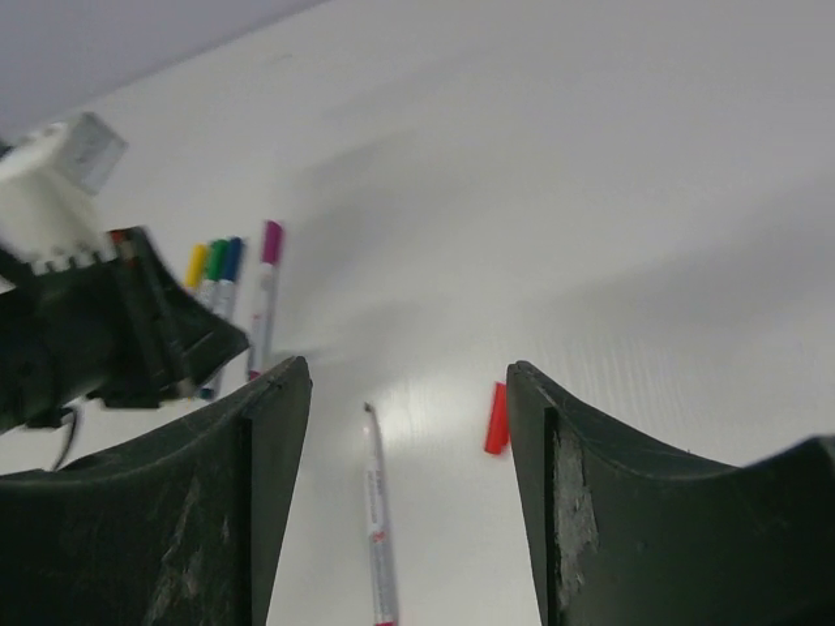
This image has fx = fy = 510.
[INFO] tool tip to the red cap @ x=496, y=417 (cm): 17
[INFO] required lateral move for the pen @ x=379, y=522: left
